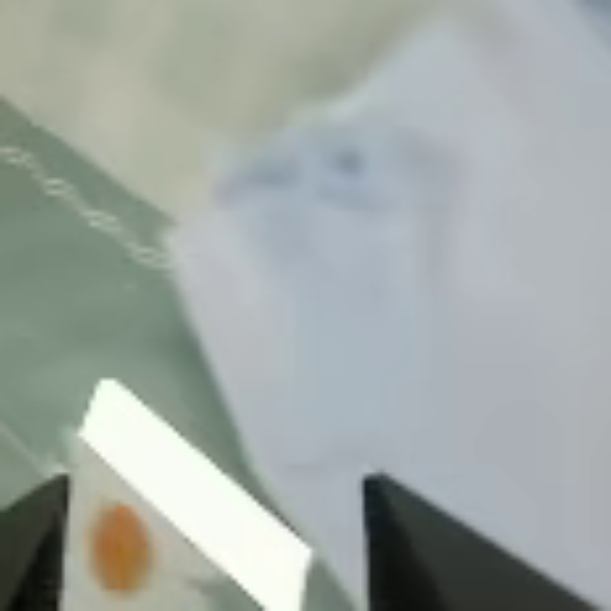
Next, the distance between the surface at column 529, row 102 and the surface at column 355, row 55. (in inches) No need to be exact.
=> about 3 inches
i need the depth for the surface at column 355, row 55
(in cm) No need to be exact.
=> about 39 centimeters
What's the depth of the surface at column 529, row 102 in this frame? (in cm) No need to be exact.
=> about 35 centimeters
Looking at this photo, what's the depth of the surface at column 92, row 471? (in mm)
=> about 505 millimeters
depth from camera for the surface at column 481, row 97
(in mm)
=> about 364 millimeters
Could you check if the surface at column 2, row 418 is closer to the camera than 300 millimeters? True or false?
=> false
